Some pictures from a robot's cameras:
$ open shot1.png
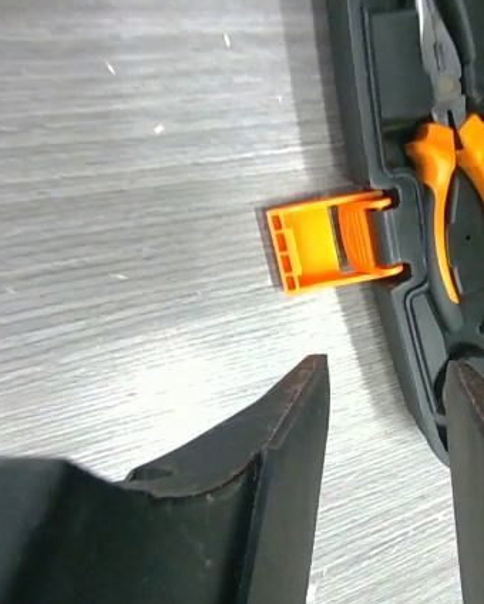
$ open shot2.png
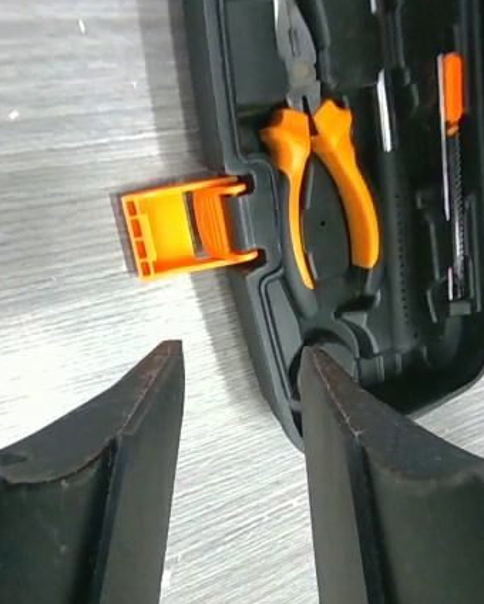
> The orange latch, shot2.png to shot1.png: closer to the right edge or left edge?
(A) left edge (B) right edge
B
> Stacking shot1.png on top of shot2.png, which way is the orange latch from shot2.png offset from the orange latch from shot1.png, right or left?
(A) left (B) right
A
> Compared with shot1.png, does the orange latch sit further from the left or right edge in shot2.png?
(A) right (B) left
A
